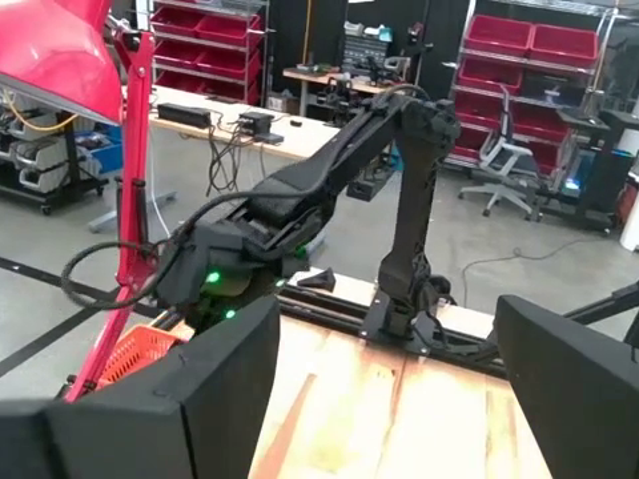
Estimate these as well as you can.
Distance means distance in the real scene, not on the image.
What distance is there between pixel (169, 342) and pixel (382, 390)?
0.33 m

Range to pixel (570, 213)?
3.76 m

Tell me the distance from the viewpoint to pixel (169, 342).
0.66 m

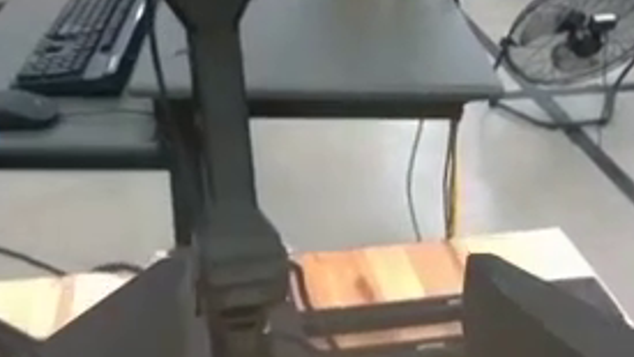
What distance is there between pixel (508, 224) and pixel (577, 49)?
0.89 m

Range to pixel (616, 88)?
3.18 m

Tell me the distance from the viewpoint to pixel (508, 224).
2.43 m

